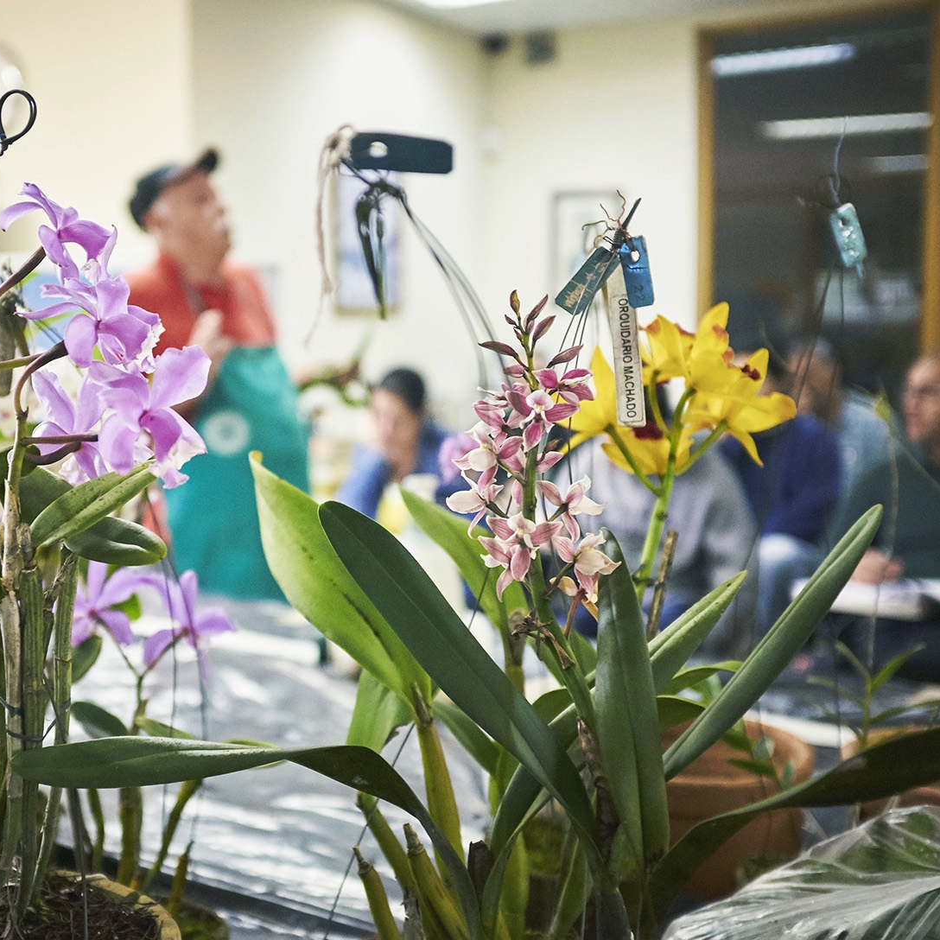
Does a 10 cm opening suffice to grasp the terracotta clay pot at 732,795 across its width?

No

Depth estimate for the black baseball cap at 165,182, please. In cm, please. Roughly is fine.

347 cm

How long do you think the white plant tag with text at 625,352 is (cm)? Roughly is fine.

12 cm

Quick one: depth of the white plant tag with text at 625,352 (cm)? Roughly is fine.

119 cm

